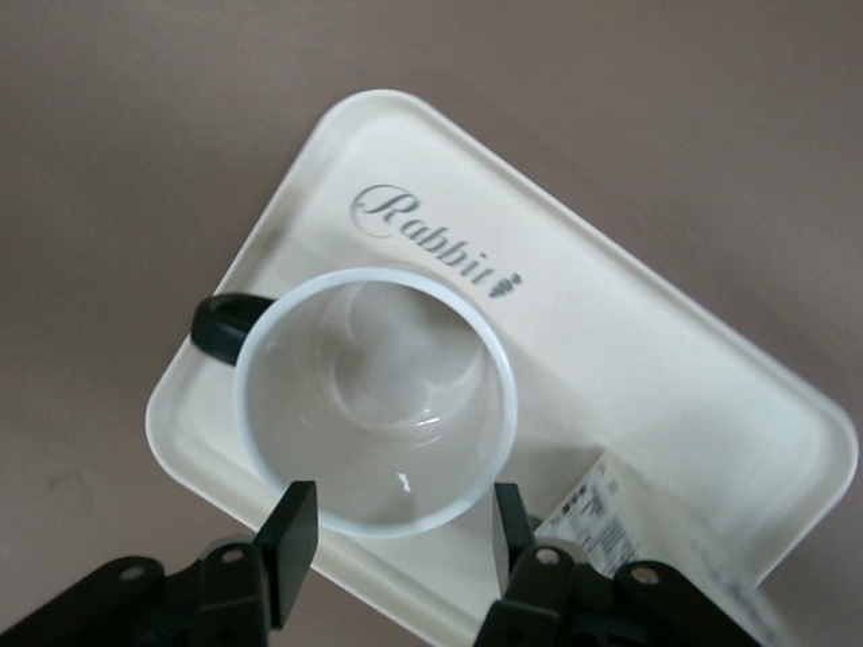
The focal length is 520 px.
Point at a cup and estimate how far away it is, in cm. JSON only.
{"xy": [375, 383], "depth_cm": 25.8}
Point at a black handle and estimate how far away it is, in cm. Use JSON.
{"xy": [225, 317], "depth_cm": 19.6}
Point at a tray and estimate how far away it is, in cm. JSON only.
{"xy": [630, 371], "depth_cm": 25.7}
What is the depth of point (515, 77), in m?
0.24
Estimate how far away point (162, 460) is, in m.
0.26
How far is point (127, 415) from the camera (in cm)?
27.2
